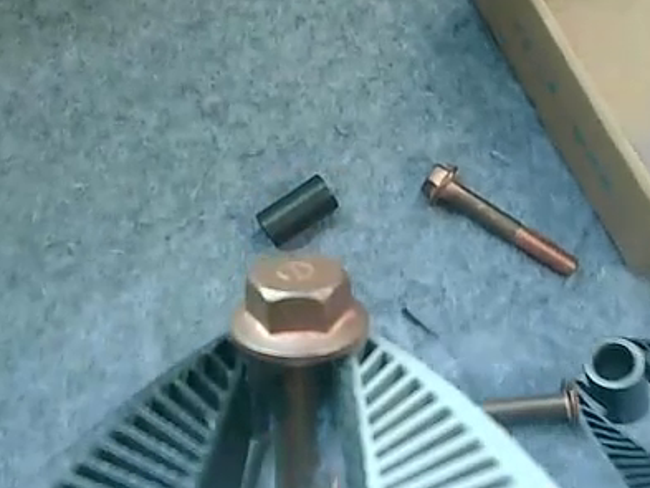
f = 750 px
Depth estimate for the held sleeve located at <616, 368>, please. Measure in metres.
Somewhere near 0.241 m.

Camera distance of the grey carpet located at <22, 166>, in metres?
The camera is 0.353 m from the grey carpet located at <22, 166>.

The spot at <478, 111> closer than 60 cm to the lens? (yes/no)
Yes

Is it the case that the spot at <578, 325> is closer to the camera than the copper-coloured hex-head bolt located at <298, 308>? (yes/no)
No

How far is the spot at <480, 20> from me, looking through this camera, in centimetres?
Estimated at 35.9 cm.

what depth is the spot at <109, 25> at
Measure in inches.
14.5 in from the camera.

